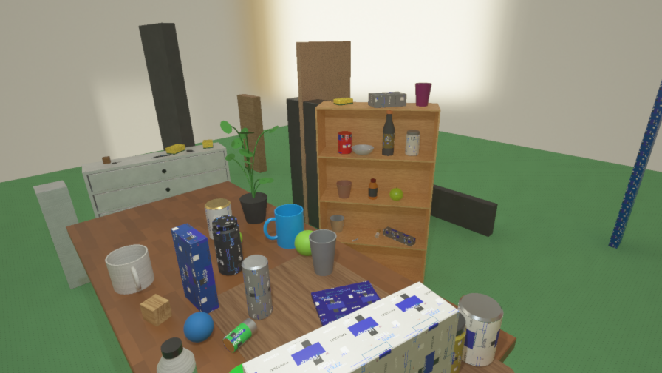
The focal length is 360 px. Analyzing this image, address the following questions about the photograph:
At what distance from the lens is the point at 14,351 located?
166.5cm

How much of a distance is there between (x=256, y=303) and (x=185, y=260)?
0.176 meters

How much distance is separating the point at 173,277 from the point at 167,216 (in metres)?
0.383

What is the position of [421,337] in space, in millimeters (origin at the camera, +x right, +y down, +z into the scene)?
(88, 147, 347)

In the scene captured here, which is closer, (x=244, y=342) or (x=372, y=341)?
(x=372, y=341)

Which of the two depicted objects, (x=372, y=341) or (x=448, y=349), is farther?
(x=448, y=349)

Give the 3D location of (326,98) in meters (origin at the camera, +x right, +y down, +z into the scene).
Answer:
(-0.029, -0.633, 2.552)

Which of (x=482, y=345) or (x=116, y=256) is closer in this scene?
(x=482, y=345)

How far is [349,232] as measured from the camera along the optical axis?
2122 millimetres

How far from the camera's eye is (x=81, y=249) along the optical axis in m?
1.035

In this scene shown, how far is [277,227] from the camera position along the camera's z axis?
3.317 feet

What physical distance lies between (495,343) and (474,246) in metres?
1.946

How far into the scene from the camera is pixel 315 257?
34.60 inches

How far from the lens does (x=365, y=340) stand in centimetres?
33.5

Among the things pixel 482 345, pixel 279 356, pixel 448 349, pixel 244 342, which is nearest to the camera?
pixel 279 356

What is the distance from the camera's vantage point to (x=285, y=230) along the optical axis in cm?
99.8

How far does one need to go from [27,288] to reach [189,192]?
1520 millimetres

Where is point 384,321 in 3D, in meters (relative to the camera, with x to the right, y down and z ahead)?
(0.054, 0.135, 0.357)

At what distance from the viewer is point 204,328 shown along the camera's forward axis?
0.687 metres

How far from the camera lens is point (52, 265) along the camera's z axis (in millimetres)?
2314

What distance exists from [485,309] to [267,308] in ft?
1.404

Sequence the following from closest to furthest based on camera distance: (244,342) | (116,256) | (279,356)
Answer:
(279,356) → (244,342) → (116,256)

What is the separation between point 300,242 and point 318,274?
103 millimetres
